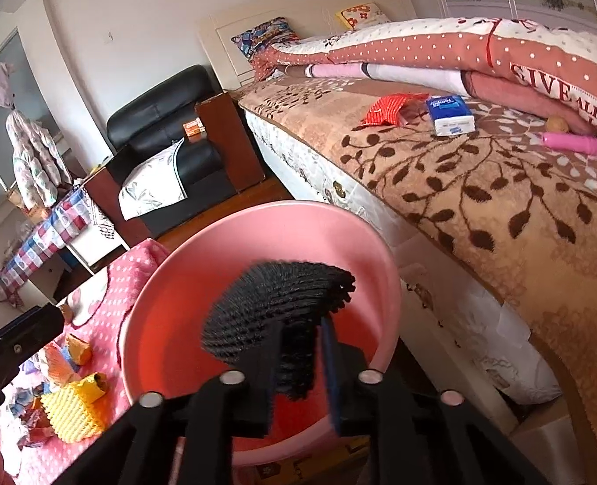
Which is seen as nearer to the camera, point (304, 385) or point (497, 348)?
point (304, 385)

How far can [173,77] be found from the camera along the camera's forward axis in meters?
1.483

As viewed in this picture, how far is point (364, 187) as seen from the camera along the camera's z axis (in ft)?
1.176

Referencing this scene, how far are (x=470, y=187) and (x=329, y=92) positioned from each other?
0.532 m

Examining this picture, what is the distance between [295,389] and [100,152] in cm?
219.8

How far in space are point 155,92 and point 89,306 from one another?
5.716 feet

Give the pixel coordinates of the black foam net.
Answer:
[273, 301]

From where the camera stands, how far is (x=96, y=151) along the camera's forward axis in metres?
1.526

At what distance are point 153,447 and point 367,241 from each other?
0.593ft

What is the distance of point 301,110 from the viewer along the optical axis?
0.596m

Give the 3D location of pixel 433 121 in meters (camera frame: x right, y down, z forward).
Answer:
(0.169, -0.154, 0.285)

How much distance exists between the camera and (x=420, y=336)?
0.366 metres

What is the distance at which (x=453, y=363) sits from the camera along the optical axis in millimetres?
307

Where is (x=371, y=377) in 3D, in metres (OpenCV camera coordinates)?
(0.023, 0.042, 0.074)

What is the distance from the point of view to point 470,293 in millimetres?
228

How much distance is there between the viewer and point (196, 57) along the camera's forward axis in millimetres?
1509

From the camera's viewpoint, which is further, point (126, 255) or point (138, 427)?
point (126, 255)

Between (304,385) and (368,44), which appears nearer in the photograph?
(304,385)
